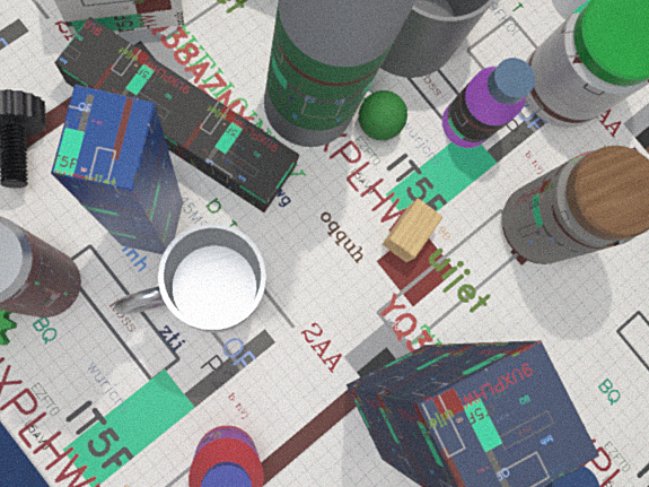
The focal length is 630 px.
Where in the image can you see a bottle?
(226, 472)

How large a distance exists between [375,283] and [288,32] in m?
0.220

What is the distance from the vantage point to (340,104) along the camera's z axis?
44.2cm

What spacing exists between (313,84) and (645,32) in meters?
0.255

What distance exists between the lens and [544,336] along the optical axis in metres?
0.531

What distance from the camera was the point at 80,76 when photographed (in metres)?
0.469

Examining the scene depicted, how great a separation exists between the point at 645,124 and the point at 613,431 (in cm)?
26.7

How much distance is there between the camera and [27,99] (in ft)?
1.505

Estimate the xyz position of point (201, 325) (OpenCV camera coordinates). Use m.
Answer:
(-0.082, 0.055, 0.413)

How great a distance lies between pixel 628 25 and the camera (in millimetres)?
479

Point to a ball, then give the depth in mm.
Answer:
[383, 115], 502 mm

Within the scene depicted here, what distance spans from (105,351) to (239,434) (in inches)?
4.93

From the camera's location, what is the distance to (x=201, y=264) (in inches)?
19.43

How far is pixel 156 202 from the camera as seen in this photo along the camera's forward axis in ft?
1.212

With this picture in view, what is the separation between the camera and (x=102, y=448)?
0.463 metres

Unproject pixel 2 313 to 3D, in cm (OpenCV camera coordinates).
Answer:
(-23.9, 5.2, 45.5)
